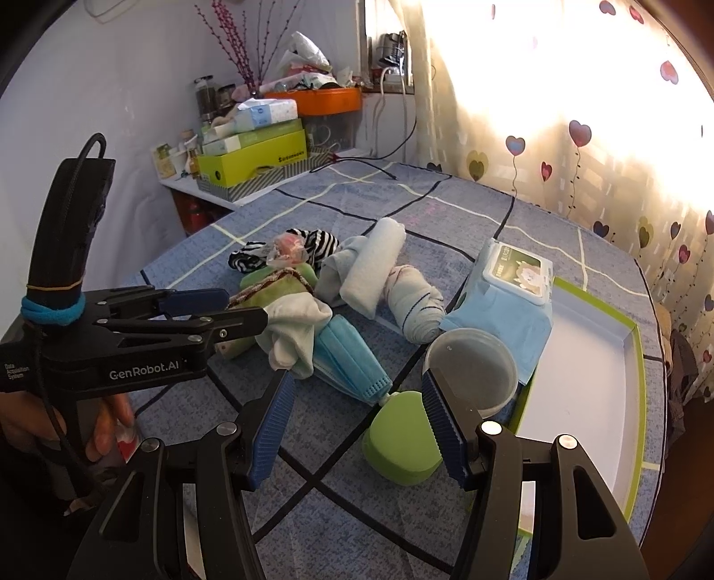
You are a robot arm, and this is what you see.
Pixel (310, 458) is 0.0 cm above the table.
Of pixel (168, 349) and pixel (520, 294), pixel (168, 349) is higher.
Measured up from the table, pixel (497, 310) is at 5.8 cm.
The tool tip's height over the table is 9.4 cm.
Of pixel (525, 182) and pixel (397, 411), pixel (397, 411) is higher.
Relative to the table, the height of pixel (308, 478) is 0.0 cm.
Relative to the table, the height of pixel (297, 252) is 4.6 cm.
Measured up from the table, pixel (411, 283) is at 4.1 cm.
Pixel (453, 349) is 5.5 cm above the table.
